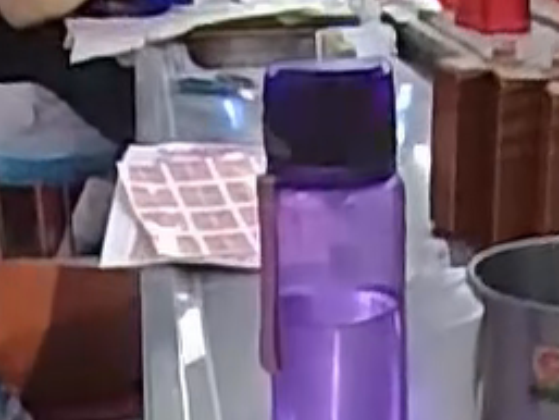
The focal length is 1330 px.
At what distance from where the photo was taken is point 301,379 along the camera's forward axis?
687 millimetres

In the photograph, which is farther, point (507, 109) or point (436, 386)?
point (507, 109)

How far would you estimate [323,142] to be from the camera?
0.675 m

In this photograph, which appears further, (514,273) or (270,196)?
(514,273)

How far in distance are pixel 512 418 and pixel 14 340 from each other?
97.4 cm

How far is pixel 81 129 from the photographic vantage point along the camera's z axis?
8.449ft

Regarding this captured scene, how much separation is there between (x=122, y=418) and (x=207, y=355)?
450 mm

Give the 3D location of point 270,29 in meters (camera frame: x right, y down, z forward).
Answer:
(-0.015, -0.329, 2.443)

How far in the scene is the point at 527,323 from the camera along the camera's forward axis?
73.0cm

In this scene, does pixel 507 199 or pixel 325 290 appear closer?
pixel 325 290

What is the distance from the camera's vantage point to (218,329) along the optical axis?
3.730 ft

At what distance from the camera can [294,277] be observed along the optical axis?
2.284 feet

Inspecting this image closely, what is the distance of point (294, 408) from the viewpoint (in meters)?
0.698

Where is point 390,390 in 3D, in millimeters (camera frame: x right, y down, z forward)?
(56, 92, 674)

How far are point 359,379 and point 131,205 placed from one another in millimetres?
533

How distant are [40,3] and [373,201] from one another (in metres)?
2.056

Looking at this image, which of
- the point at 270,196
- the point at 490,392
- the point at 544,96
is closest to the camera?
the point at 270,196

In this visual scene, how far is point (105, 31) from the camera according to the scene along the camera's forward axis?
7.805 ft

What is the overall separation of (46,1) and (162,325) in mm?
1564

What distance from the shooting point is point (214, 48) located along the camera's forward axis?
95.25 inches

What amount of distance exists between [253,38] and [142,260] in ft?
4.601

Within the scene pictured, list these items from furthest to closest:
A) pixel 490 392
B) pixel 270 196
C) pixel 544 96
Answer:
pixel 544 96, pixel 490 392, pixel 270 196

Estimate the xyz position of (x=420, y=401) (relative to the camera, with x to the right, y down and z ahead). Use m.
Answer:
(0.079, 0.107, 0.738)
